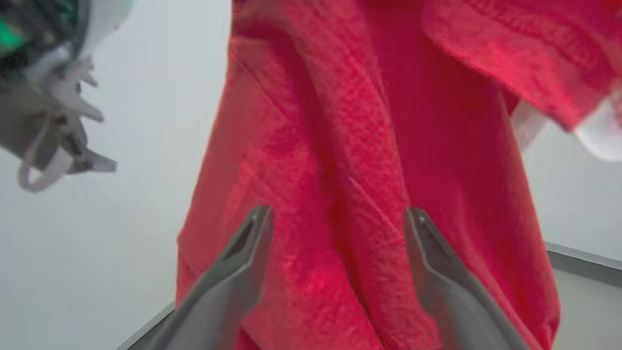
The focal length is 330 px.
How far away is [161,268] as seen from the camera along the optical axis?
607 mm

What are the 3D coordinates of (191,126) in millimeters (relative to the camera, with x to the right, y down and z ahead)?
(-212, -86, 600)

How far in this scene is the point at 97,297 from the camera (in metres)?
0.519

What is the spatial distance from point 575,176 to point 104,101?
76.6cm

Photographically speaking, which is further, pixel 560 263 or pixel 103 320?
pixel 560 263

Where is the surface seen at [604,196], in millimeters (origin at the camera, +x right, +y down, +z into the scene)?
(508, 36, 532)

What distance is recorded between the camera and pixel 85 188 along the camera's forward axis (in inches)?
18.86

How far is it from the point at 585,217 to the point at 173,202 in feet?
2.466

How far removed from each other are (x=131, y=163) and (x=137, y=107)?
0.289 ft

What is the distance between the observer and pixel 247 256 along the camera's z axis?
85 mm

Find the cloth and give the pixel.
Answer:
(366, 150)

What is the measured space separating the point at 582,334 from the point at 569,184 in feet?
0.876

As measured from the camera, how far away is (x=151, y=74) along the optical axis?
52.3 cm

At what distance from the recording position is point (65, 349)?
1.609 ft

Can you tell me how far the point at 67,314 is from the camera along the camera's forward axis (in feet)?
1.595

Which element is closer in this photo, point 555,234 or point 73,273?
point 73,273

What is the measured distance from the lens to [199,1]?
56.5 centimetres

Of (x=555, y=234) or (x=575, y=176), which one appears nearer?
(x=575, y=176)
